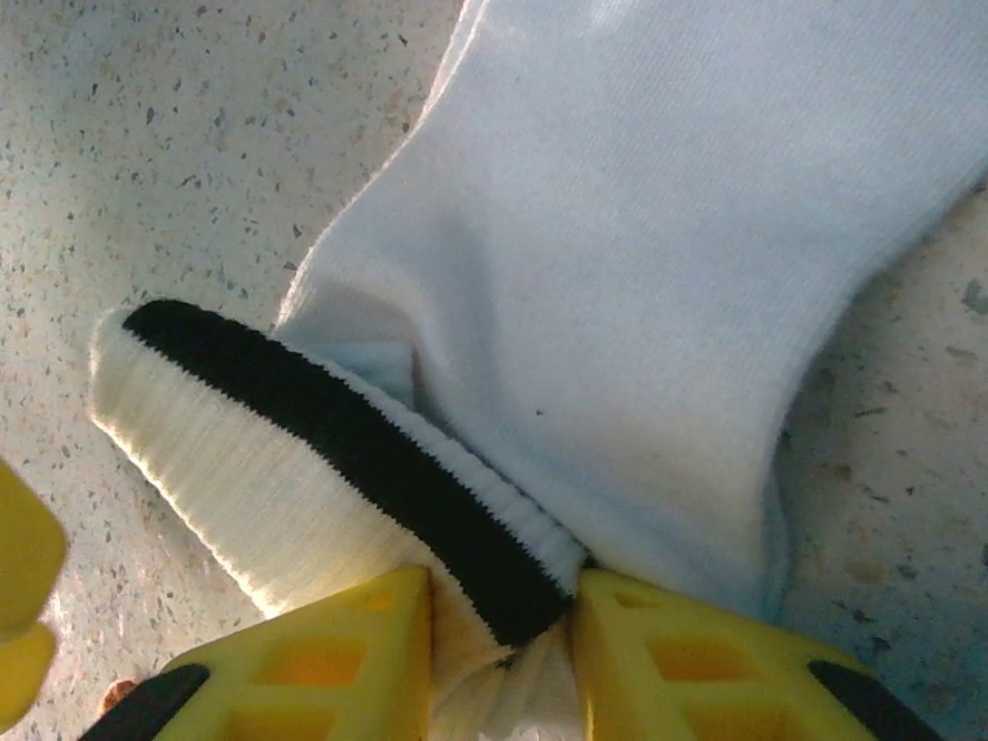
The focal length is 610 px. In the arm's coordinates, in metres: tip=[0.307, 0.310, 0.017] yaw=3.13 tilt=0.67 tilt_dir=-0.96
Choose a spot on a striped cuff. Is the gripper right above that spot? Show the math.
Striped cuff: at (314, 485)
Going straight down, the gripper lands at: (505, 601)
Gap right in the image ~ -0.022 m
Gap up in the image ~ 0.019 m
Image right, in the arm's axes = (cos(yaw), sin(yaw)) = (cos(3.13), sin(3.13)) = (-1.000, 0.012)
Image up, in the arm's axes = (-sin(yaw), cos(yaw)) = (-0.012, -1.000)
Move = gap right * image right + gap up * image up = -0.022 * (-1.000, 0.012) + 0.019 * (-0.012, -1.000) = (0.022, -0.019) m
New position = tip + move = (0.307, 0.310) + (0.022, -0.019) = (0.329, 0.291) m
Distance to move = sqrt(0.022**2 + (-0.019)**2) = 0.029 m
Lined up (within 0.02 m)? 0.029 >= 0.02, so no
